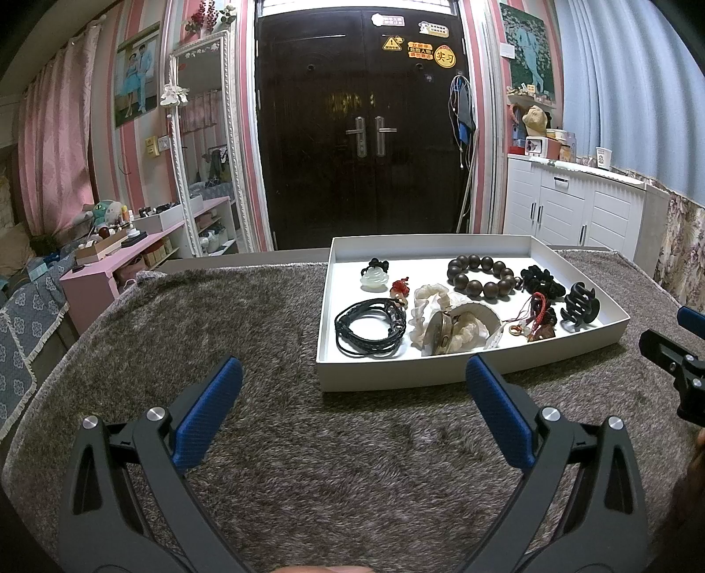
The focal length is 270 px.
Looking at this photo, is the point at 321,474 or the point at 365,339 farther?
the point at 365,339

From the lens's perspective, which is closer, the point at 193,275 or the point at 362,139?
the point at 193,275

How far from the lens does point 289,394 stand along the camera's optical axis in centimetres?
19.1

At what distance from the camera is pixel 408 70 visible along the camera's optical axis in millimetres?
1358

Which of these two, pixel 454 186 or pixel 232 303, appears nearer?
pixel 232 303

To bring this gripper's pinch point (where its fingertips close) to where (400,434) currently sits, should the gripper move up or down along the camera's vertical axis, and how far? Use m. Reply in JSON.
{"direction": "down", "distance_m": 0.065}

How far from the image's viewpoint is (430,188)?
1749 mm

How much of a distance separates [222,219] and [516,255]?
2224mm

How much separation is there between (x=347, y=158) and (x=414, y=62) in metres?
0.84

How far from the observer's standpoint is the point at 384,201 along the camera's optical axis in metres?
1.79

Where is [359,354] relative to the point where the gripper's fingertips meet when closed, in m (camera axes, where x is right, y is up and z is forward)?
(0.006, -0.027, 0.095)

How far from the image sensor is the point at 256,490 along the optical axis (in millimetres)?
119

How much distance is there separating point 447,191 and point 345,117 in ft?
2.82

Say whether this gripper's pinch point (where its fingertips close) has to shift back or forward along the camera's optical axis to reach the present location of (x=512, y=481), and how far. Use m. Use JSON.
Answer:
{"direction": "back", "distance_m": 0.020}

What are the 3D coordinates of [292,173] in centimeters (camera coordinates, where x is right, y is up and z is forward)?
(-39.4, 71.8, 166.4)

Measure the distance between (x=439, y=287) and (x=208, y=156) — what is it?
1748 mm

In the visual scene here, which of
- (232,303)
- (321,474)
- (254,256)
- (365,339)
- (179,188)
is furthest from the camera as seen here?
(179,188)

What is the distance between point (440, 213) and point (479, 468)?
1.90 m

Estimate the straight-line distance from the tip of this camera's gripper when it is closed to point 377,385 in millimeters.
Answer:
70

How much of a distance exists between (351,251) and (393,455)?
287mm

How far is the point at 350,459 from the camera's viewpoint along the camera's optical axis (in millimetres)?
142

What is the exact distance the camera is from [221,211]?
205.4 cm

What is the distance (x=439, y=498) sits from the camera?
11.2 cm

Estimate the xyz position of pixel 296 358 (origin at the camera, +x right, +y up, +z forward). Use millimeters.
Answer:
(-49, -66, 226)

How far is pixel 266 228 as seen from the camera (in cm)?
171.9

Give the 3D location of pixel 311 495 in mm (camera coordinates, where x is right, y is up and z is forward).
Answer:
(-24, -123, 119)

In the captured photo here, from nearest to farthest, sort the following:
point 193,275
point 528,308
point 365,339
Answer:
point 365,339, point 528,308, point 193,275
